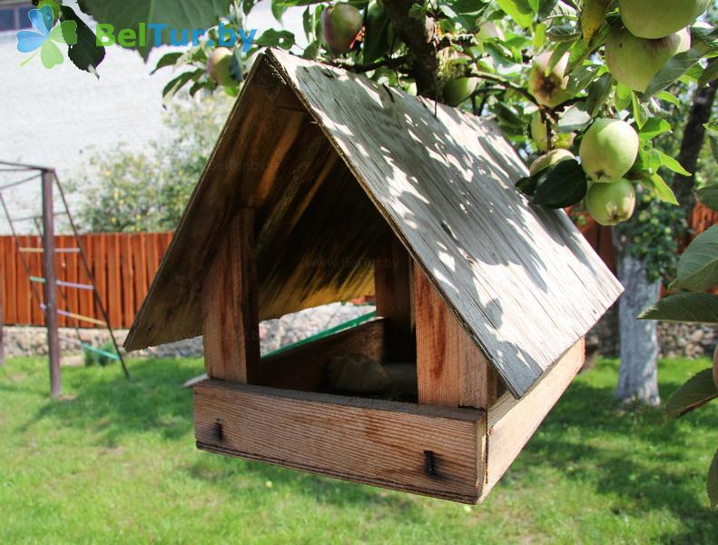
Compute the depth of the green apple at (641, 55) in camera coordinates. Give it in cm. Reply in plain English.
76.3 centimeters.

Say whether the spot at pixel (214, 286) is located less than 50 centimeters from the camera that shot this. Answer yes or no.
no

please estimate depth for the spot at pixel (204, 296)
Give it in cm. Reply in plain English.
The spot at pixel (204, 296) sits about 91.8 centimeters away.

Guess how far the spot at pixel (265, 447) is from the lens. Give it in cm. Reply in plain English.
Close to 87.7 centimeters.

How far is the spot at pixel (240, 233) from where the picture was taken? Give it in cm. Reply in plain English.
Roughly 89.9 centimeters from the viewpoint.

